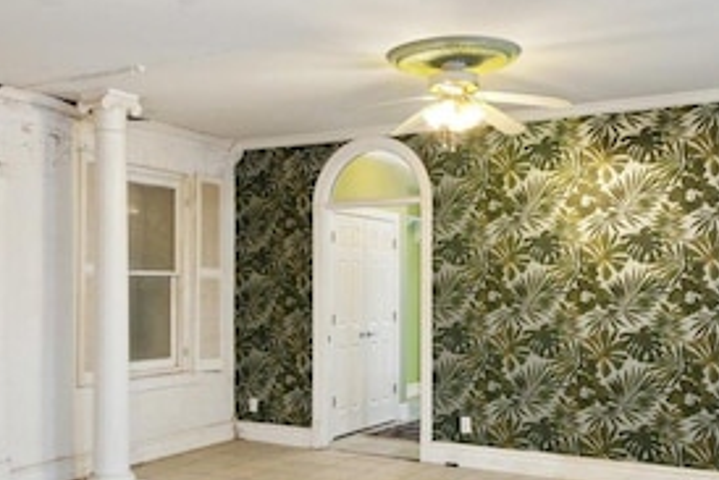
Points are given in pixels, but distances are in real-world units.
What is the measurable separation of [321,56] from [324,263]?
98.4 inches

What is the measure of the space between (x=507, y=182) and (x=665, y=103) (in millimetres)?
1155

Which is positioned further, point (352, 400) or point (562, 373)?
point (352, 400)

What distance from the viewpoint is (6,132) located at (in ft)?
17.1

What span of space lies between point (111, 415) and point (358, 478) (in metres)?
1.72

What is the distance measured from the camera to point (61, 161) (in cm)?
560

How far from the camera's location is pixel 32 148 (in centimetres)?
540

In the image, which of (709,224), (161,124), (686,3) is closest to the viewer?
(686,3)

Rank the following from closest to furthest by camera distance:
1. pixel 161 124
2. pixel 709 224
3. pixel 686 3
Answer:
1. pixel 686 3
2. pixel 709 224
3. pixel 161 124

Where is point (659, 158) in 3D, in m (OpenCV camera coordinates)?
(1.97, -0.52, 5.51)

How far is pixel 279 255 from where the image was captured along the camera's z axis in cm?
688

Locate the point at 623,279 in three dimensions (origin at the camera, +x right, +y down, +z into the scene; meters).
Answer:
(1.76, 0.27, 5.56)

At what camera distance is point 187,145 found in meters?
6.66

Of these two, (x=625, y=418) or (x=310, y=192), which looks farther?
(x=310, y=192)

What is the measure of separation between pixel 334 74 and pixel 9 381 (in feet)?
9.26

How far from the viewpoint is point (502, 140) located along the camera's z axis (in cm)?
602

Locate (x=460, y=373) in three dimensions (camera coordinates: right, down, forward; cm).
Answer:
(74, 100, 607)

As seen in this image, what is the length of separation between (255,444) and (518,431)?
2.23m

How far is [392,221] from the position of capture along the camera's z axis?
7864mm

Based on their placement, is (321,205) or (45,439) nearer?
(45,439)

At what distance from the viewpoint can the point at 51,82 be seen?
510cm

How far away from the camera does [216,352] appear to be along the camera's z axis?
6.87m

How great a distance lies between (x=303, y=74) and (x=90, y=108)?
5.17 feet
